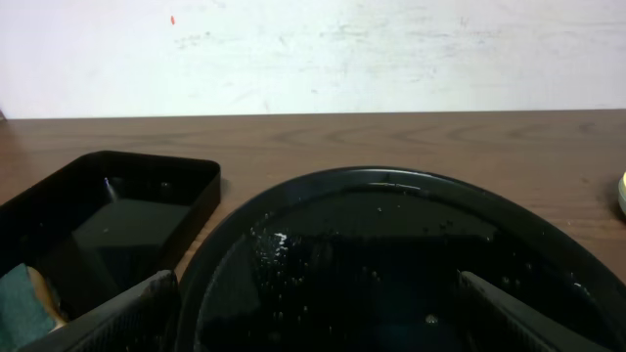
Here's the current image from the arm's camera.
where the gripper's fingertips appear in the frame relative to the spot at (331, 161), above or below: below
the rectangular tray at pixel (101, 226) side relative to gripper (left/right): left
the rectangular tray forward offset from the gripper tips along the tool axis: 22 cm
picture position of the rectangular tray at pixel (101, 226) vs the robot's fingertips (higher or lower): higher
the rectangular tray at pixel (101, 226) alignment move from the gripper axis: 24 cm to the left / 13 cm down
